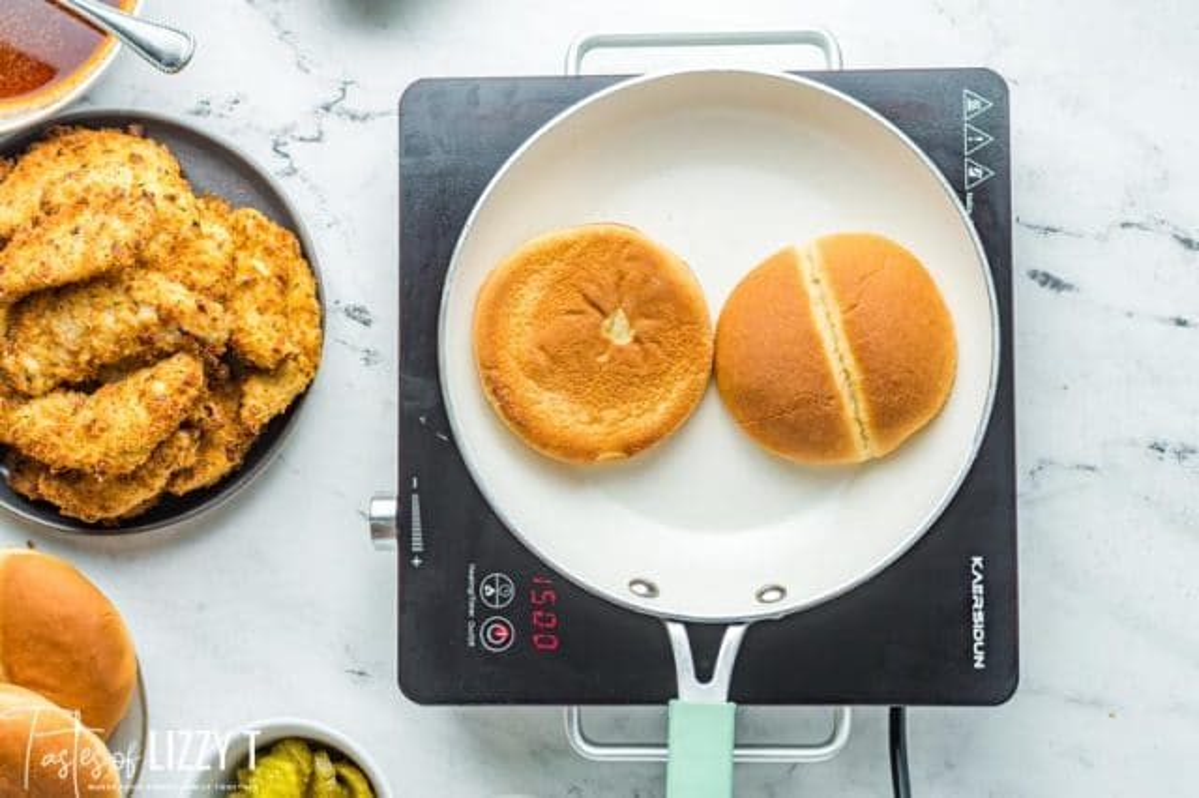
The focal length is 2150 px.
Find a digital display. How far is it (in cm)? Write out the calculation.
Location: (544, 615)
Edge pixels: (540, 577), (546, 650)
Size in pixels = sqrt((546 - 540)^2 + (650 - 577)^2) = 73 px
Physical size ≈ 3.3 cm
Depth = focal length * physical size / size in pixels = 2150 * 3.3 / 73 = 97.2 cm
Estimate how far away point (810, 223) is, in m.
0.976
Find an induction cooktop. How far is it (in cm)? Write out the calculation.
Location: (604, 643)
Edge pixels: (401, 356), (1014, 592)
Size in pixels = sqrt((1014 - 401)^2 + (592 - 356)^2) = 657 px
Physical size ≈ 29.8 cm
Depth = focal length * physical size / size in pixels = 2150 * 29.8 / 657 = 97.5 cm
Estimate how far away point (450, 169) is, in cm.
97.9
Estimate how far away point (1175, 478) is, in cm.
102.1
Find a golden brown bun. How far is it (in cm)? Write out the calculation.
Location: (836, 349)
Edge pixels: (722, 396), (945, 306)
Size in pixels = sqrt((945 - 722)^2 + (396 - 306)^2) = 240 px
Physical size ≈ 10.5 cm
Depth = focal length * physical size / size in pixels = 2150 * 10.5 / 240 = 94.1 cm
